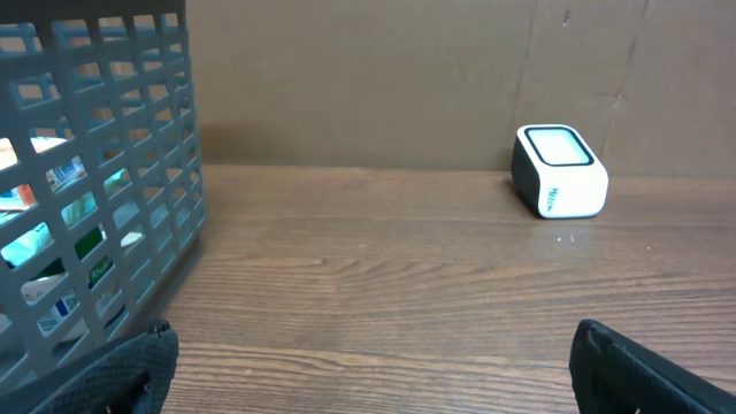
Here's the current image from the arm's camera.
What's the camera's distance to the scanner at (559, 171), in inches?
17.9in
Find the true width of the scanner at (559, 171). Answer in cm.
11.8cm
